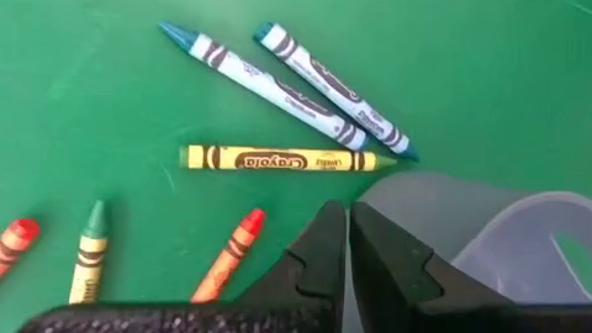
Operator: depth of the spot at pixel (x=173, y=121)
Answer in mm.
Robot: 151 millimetres
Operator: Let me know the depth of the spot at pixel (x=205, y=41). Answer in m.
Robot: 0.140 metres
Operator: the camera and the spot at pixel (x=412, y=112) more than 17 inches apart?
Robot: no
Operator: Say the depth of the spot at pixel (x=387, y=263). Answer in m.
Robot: 0.071 metres
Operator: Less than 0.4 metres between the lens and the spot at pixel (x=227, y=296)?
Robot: yes
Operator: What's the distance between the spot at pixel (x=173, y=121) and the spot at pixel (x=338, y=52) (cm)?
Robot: 7.1 centimetres
